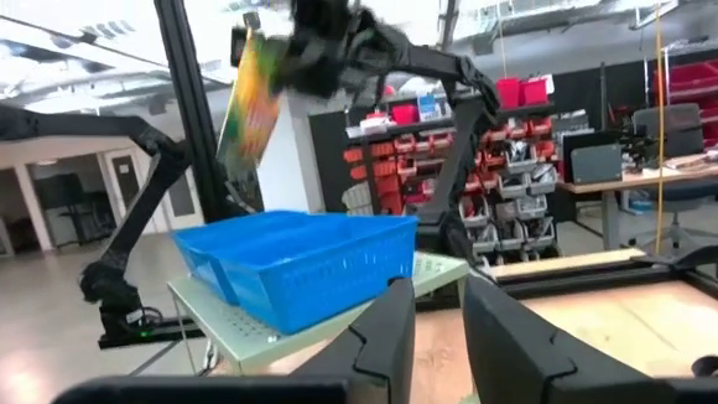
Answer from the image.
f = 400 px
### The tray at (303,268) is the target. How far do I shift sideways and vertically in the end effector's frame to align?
It's 76 mm to the left and 68 mm down in the gripper's frame.

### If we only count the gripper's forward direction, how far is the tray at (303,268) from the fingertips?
151 mm ahead.

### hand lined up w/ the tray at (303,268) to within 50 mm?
no

